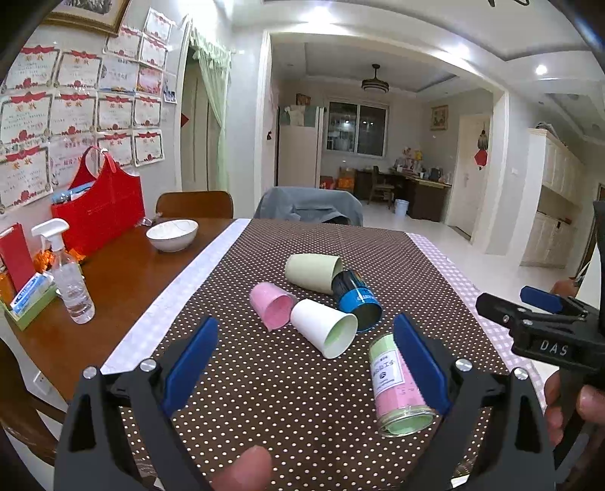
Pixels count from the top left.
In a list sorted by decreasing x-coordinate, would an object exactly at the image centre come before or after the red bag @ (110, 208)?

before

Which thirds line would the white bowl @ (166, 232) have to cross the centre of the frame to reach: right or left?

right

